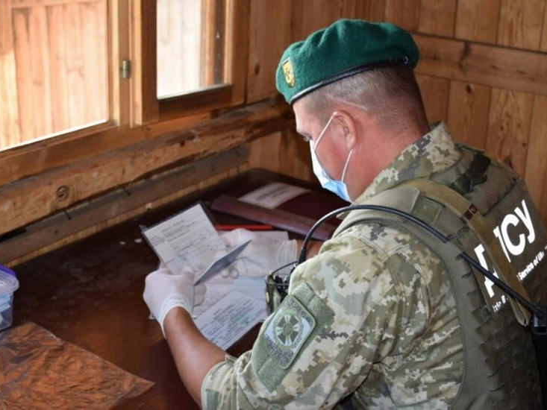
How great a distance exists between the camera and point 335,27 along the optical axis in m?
1.32

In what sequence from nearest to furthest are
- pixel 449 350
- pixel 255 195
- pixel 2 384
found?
pixel 449 350 < pixel 2 384 < pixel 255 195

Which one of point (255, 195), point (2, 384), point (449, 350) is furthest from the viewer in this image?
point (255, 195)

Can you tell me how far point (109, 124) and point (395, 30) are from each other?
920 millimetres

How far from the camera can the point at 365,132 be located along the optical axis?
130 centimetres

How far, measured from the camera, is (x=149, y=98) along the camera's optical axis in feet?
6.72

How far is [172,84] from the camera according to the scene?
2.17 metres

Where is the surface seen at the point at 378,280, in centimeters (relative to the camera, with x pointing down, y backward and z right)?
(11, -114, 15)

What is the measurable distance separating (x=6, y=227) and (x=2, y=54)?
37 centimetres

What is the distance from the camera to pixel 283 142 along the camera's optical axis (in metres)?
2.72

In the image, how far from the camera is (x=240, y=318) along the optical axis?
65.4 inches

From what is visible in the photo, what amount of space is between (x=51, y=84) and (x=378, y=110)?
0.89 meters

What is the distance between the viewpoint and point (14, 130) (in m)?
1.80

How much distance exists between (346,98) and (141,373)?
24.5 inches

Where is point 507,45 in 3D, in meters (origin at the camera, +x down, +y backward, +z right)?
(-0.50, -2.57, 0.74)

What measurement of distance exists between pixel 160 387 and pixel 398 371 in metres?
0.46

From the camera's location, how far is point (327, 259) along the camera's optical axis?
117 centimetres

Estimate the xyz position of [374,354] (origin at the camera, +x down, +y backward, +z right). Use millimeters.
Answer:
(213, -1156, 143)

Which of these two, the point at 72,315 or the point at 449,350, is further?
the point at 72,315

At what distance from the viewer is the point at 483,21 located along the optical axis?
260 cm

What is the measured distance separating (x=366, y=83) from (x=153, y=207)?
1.08 meters

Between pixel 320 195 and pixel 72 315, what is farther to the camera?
pixel 320 195

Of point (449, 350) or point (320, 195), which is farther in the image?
point (320, 195)
